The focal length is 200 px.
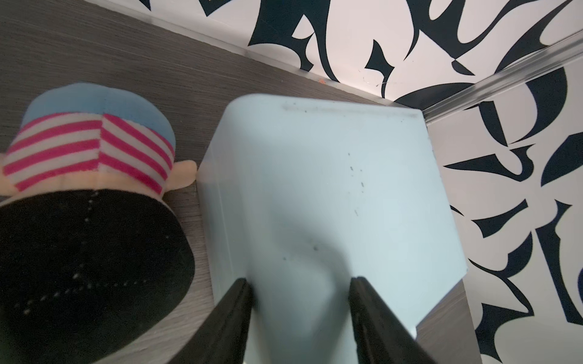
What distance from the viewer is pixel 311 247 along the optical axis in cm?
8.7

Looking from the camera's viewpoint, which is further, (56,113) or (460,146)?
(460,146)

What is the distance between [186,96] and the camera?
24.3 cm

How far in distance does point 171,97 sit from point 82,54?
80 millimetres

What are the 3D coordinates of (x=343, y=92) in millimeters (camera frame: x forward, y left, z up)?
(403, -94, 154)

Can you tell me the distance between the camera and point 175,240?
13.3 centimetres

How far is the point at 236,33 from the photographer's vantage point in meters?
0.302

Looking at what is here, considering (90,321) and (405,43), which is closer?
(90,321)

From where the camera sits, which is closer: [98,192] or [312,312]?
[312,312]

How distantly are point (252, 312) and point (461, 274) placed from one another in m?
0.156

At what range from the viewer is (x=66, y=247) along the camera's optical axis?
98 mm

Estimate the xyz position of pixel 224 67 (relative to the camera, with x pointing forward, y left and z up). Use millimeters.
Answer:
(278, 97, 138)

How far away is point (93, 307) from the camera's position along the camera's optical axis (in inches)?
3.85

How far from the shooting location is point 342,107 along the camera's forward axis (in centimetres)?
12.2

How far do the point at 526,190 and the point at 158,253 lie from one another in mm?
672

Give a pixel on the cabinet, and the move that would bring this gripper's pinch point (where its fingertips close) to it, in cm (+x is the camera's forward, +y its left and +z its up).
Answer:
[315, 173], offset (0.3, -0.9, 5.1)

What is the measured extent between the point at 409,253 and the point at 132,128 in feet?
0.655

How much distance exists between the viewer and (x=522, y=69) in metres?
0.443
